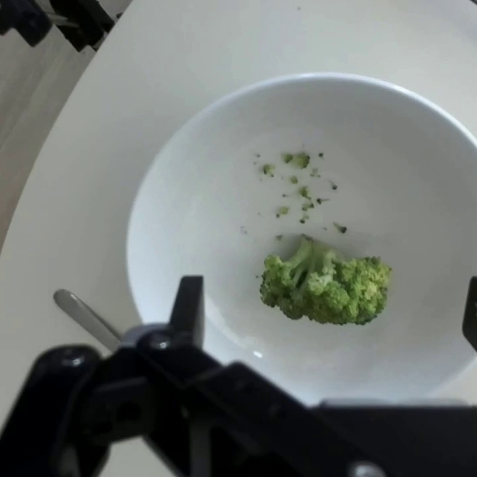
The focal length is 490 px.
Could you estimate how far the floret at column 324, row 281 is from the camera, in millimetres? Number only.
260

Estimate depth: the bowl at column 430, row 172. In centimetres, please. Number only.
23.6

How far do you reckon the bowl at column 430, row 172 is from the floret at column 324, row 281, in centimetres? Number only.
7.6

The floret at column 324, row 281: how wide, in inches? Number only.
1.6

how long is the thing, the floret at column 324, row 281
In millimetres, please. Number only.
70

